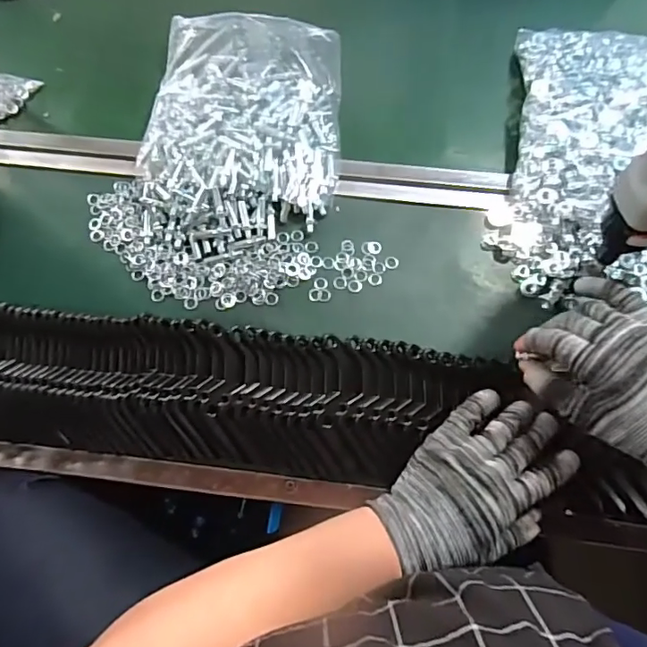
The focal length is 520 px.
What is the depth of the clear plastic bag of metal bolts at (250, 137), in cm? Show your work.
Endpoints: (221, 13), (221, 257)
Actual span ≈ 24.3 cm
Apparent span = 257 - 13 = 244 px
Depth = focal length * actual span / apparent span = 520 * 24.3 / 244 = 51.8 cm
